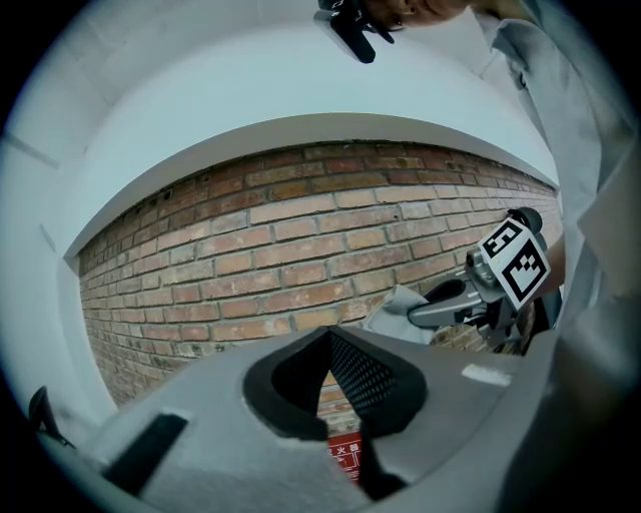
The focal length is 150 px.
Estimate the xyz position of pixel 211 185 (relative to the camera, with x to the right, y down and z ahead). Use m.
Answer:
(-0.350, -0.215, 0.385)

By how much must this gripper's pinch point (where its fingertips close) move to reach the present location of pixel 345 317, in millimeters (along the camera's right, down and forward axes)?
(46, 107, 257)

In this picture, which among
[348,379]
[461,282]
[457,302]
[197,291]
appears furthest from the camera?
[197,291]

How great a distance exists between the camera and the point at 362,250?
1.287 ft

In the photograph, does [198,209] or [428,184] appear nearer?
[198,209]

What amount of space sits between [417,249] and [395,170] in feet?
0.86

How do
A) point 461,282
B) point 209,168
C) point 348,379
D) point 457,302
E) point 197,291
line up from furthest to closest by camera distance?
point 209,168 > point 197,291 > point 461,282 > point 457,302 > point 348,379

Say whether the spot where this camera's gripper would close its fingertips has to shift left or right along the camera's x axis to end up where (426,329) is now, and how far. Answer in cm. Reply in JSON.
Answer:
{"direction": "right", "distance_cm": 13.9}

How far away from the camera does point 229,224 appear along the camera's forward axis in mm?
377

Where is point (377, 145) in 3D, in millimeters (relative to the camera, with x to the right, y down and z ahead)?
(179, -367, 429)

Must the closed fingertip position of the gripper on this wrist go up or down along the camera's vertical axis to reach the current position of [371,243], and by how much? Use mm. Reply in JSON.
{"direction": "up", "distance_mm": 82}

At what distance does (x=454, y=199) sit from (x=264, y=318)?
0.73 metres

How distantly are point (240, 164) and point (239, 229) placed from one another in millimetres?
216

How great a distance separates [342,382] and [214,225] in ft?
1.53

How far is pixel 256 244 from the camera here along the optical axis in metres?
0.38

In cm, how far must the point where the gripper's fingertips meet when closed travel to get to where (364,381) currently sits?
4.7

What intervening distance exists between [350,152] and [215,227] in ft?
1.52

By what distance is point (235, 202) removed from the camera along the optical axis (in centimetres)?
38.4

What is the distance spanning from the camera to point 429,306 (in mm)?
178

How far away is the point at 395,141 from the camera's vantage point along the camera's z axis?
43.7cm

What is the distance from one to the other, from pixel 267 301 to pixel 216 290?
150 millimetres

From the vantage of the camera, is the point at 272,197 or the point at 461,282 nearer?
the point at 461,282

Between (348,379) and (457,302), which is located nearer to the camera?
(348,379)

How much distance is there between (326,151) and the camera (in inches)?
16.34

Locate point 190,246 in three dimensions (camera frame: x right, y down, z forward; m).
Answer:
(-0.395, -0.023, 0.364)

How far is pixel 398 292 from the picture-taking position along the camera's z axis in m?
0.20

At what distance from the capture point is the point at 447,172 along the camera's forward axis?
44.3 cm
